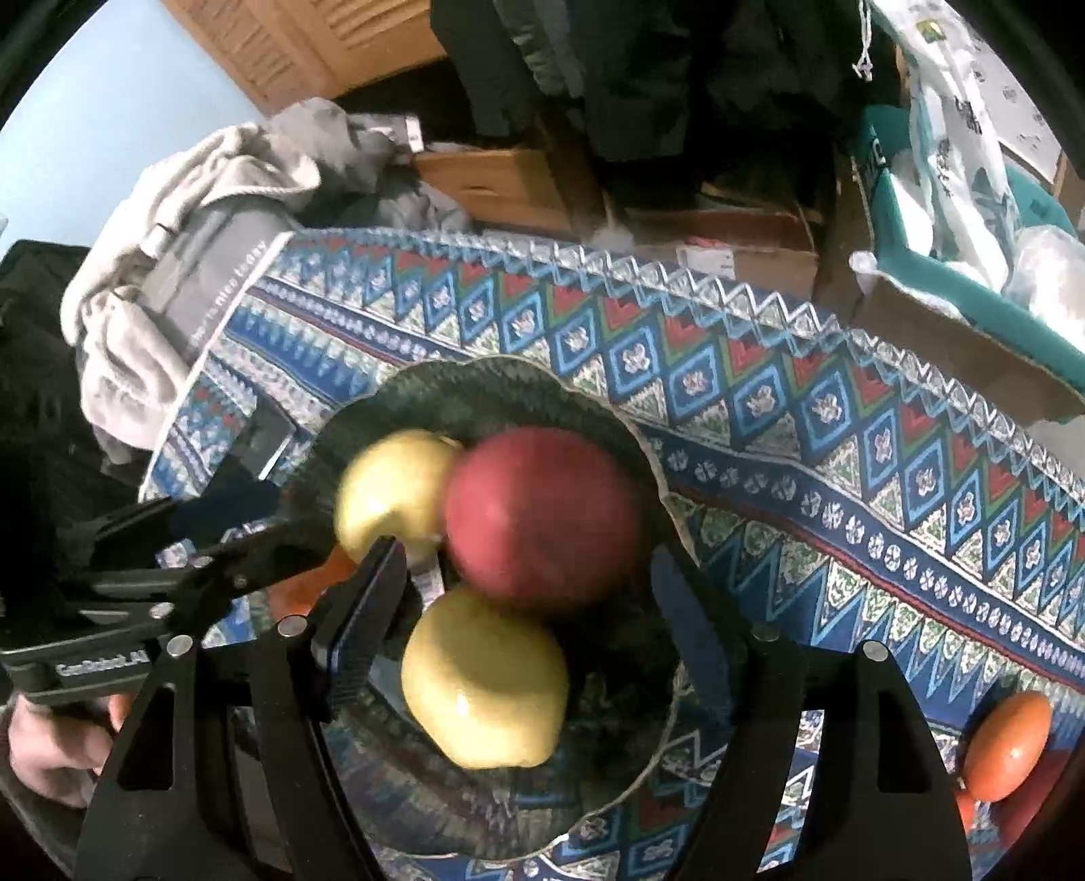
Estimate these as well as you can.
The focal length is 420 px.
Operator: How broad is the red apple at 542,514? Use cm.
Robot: 6.7
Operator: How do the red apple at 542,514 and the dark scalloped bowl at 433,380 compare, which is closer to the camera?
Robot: red apple
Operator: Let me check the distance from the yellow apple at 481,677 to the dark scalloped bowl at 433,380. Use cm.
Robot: 14.4
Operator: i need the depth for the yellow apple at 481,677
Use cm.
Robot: 11.5
